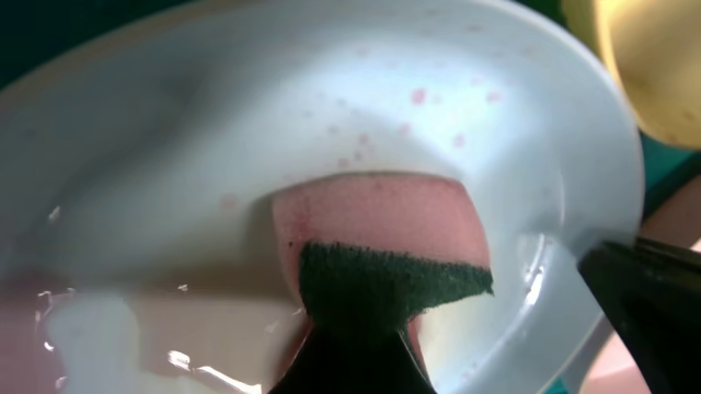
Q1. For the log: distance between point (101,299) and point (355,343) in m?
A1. 0.062 m

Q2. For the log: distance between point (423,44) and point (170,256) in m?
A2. 0.075 m

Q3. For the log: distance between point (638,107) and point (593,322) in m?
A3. 0.082 m

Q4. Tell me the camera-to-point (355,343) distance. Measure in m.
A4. 0.075 m

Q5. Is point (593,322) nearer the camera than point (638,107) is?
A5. No

